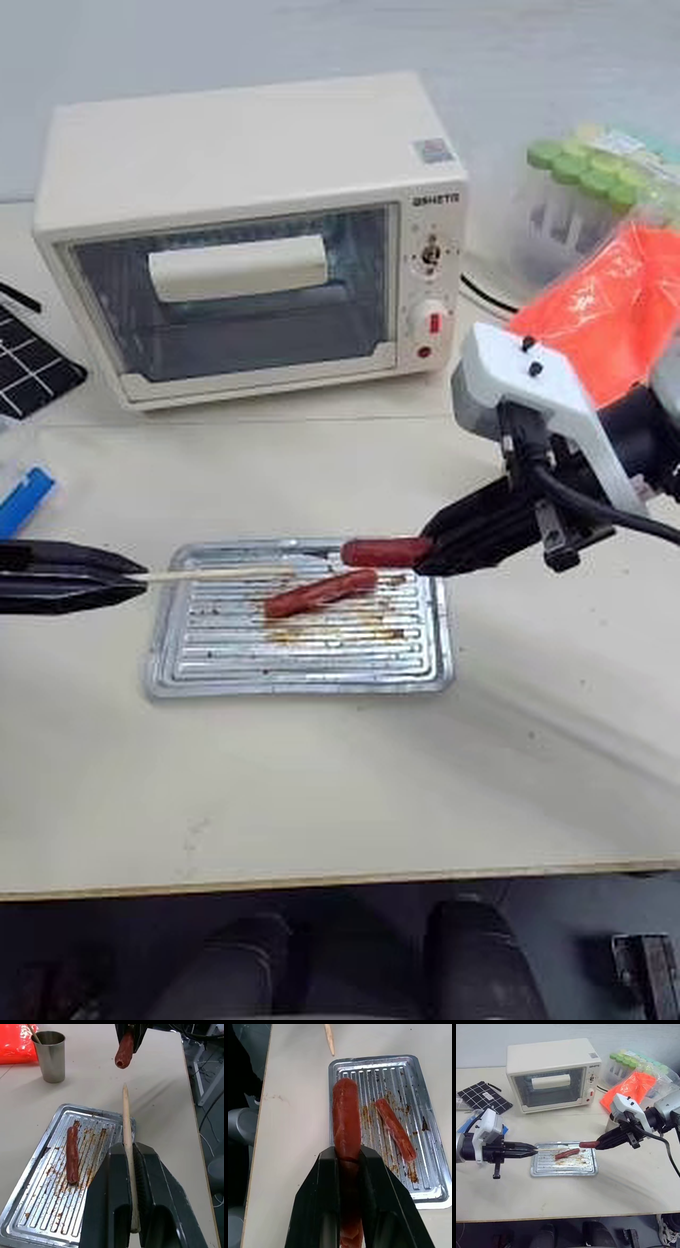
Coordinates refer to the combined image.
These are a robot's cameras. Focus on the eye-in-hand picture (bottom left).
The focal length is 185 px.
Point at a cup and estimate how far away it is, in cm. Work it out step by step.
Pixel: (51, 1056)
Edge pixels: (38, 1057), (64, 1057)
Size in the image = 64 − 38 = 26 px
Actual size ≈ 5.1 cm
Depth = focal length × actual size ÷ size in the image = 185 × 5.1 ÷ 26 = 36.3 cm
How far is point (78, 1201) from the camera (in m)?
0.242
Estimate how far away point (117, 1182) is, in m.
0.064
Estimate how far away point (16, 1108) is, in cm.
34.3
